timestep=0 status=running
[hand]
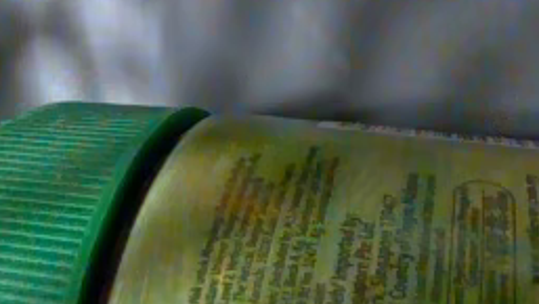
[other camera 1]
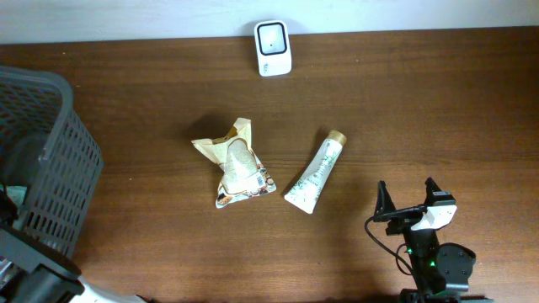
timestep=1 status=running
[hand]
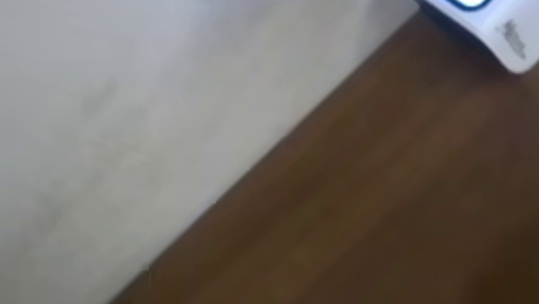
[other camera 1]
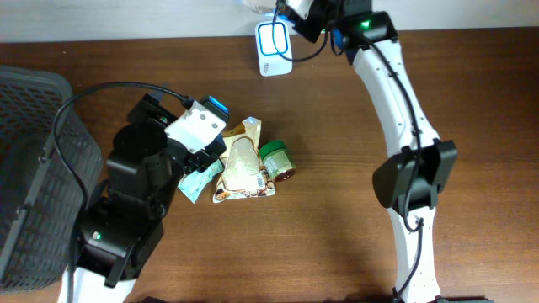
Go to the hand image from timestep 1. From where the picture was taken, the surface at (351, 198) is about 57.8 cm away.
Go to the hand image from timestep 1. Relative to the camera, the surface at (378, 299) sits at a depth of 51.7 cm.
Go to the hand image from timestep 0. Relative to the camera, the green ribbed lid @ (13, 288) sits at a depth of 7.5 cm.
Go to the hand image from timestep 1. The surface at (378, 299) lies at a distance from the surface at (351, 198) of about 9.4 cm.
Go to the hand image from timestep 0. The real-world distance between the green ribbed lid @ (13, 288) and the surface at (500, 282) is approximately 5.1 cm.
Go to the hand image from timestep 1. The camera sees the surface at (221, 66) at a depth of 59.3 cm.
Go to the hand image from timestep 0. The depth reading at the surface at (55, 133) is 8.9 cm.
